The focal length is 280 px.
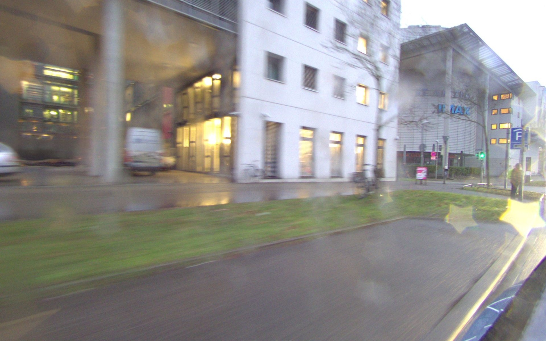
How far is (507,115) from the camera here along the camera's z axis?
56.1m

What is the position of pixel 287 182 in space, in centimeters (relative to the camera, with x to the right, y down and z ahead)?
(96, 77, 1517)

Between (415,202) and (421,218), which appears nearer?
(421,218)

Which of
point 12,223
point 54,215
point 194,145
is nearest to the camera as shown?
point 12,223

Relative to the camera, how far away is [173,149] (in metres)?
22.0

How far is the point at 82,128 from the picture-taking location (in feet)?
65.8

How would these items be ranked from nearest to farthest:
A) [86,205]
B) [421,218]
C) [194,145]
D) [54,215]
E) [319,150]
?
[54,215] → [86,205] → [421,218] → [319,150] → [194,145]

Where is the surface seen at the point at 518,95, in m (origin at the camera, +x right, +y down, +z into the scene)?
(49.99, -13.86, 56.70)

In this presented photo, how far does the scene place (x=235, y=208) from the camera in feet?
21.6

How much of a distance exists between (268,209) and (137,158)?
10.5 m

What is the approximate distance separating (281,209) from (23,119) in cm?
4199

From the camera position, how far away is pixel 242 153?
13.7 meters

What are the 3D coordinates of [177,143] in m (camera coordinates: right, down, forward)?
(-8.10, -2.06, 24.92)

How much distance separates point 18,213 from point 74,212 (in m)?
0.96

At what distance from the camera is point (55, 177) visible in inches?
494

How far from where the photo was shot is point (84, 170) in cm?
1762

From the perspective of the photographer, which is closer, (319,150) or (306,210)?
(306,210)

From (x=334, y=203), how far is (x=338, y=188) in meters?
5.14

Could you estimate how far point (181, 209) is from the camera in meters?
6.22

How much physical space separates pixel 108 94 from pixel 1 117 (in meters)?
33.4

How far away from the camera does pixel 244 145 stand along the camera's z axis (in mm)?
13768

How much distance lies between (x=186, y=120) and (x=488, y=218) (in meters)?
19.9

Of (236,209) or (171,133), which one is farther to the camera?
(171,133)
